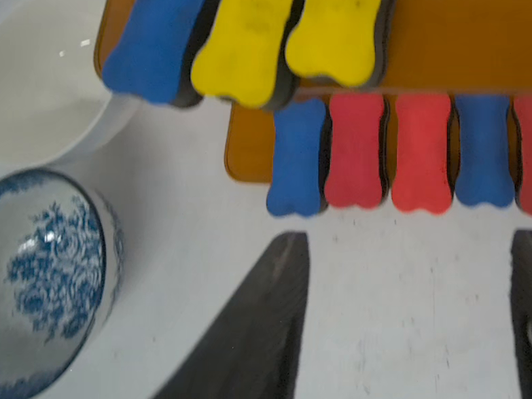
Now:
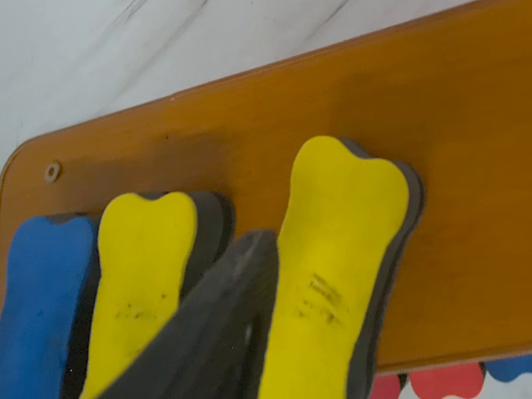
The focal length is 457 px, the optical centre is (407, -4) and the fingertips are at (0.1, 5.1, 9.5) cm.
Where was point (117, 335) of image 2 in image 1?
[239, 15]
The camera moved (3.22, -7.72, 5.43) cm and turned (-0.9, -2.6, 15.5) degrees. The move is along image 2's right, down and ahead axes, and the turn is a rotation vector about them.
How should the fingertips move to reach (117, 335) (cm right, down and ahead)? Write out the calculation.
Same point in image 1: (239, 15)
Lens distortion: small
Without the rotation = (239, 15) rotated by (0.9, 2.6, -15.5) degrees = (272, 48)
Disparity in y = 48 - 335 = -287 px
Pixels from centre = 48 - (-4) = 52 px
Depth = (focal length * move down - pixels from centre * move ahead) / disparity = (457 * (-7.72) - 52 * 5.43) / (-287) = (-3528.04 - 282.36) / (-287) = -3810.4 / (-287) = 13.3 cm
Right of the camera: about -8.4 cm
Down from the camera: about 9.2 cm
Offset = (right, down, depth) - fingertips = (-8.4, 9.2, 13.3) - (0.1, 5.1, 9.5) = (-8.5, 4.1, 3.8) cm
Between the fingers? no
